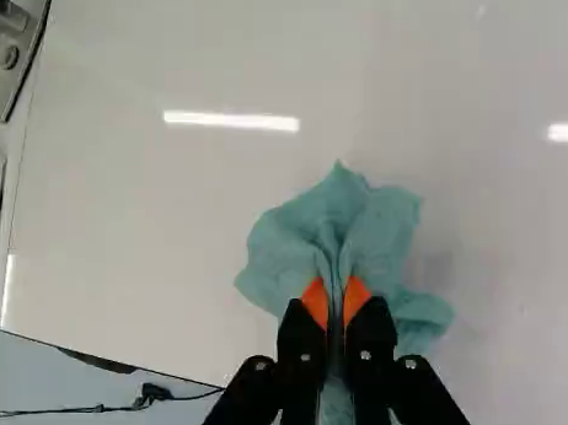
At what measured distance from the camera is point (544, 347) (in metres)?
0.184

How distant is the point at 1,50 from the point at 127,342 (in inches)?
20.85

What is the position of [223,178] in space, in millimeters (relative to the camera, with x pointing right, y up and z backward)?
(-59, 33, -311)

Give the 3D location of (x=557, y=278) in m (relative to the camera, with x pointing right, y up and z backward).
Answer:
(0.208, -0.049, -0.188)

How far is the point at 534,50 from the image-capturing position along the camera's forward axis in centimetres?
21.8

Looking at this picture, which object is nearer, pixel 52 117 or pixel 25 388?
pixel 52 117

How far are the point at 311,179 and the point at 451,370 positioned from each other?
0.202m

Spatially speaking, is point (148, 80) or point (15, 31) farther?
point (15, 31)

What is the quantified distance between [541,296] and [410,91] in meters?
0.201

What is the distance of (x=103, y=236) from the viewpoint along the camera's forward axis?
35.8 centimetres

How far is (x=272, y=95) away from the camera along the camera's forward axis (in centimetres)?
30.4

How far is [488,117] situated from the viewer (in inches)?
8.85

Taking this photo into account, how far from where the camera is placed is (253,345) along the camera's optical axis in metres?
0.274

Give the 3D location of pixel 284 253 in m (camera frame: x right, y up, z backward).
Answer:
(0.001, -0.027, -0.190)

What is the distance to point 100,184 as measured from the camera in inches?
14.57

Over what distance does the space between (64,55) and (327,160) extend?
0.372 m

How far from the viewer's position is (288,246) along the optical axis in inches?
7.43

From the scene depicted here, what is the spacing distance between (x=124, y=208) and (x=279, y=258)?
234mm

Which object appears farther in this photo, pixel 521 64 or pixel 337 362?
pixel 521 64

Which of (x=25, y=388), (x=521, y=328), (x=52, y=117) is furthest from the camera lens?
(x=25, y=388)

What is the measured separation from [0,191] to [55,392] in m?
1.416

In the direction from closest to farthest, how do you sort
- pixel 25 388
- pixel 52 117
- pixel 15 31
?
pixel 52 117 < pixel 15 31 < pixel 25 388

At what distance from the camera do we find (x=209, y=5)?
34.8 cm
